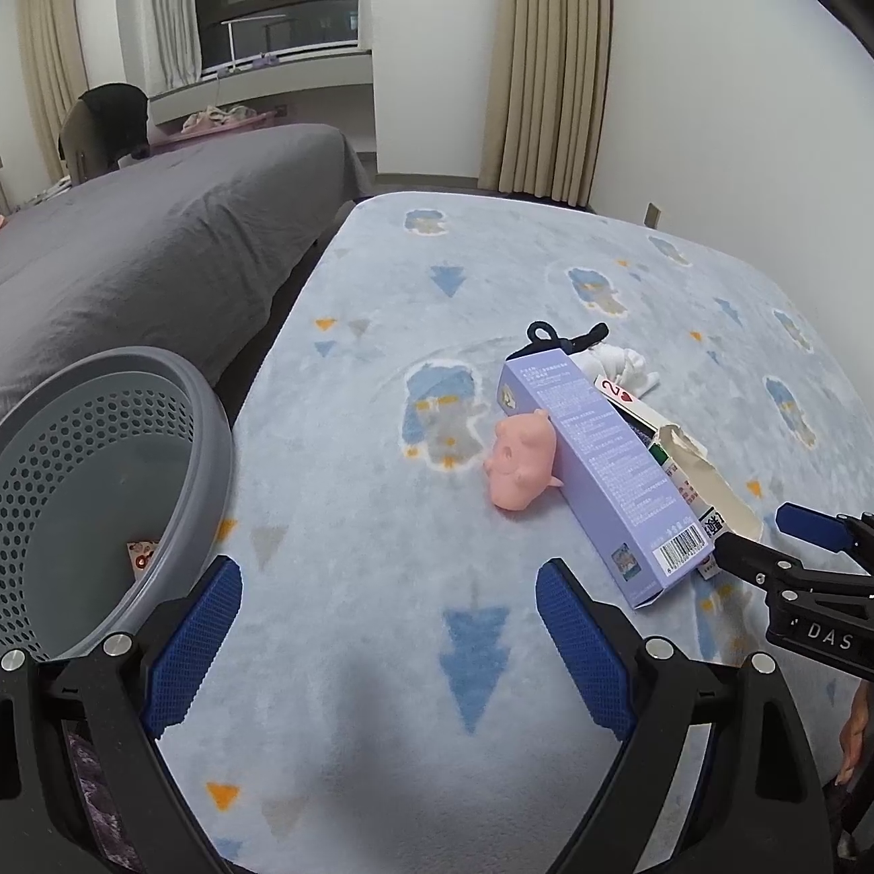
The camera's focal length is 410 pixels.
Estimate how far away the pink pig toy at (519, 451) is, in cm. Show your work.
Physical size ≈ 4.2 cm
Opposite edges: (512, 416), (530, 502)
Size in the image = √((530 - 512)² + (502 - 416)²) = 88 px
Distance from the camera = focal length · physical size / size in the image = 410 · 4.2 / 88 = 19.6 cm
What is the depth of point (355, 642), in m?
0.165
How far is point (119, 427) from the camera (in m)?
0.318
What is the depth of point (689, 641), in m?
0.151
